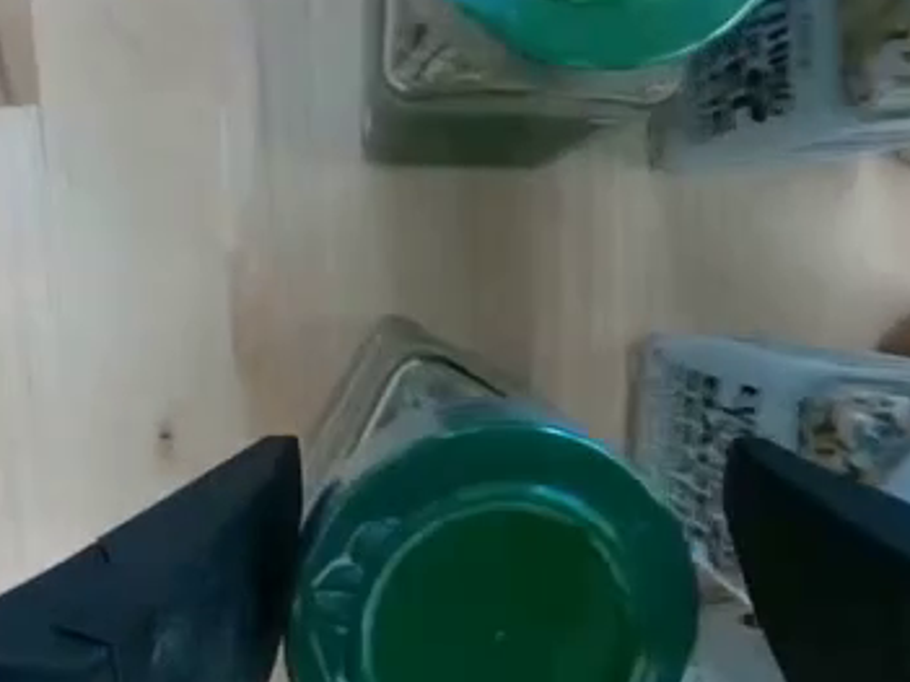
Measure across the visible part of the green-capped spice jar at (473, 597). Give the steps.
Actual size ≈ 4.2 cm
Edge pixels: (294, 597), (696, 597)
Apparent size = 696 - 294 = 402 px
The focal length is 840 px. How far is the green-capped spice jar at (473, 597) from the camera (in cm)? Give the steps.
Depth = focal length × actual size / apparent size = 840 × 4.2 / 402 = 8.8 cm
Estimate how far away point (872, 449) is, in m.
0.11
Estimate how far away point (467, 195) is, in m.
0.19
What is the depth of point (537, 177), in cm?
19.2
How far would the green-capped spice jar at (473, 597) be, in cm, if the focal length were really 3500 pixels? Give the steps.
Depth = focal length × actual size / apparent size = 3500 × 4.2 / 402 = 36.6 cm
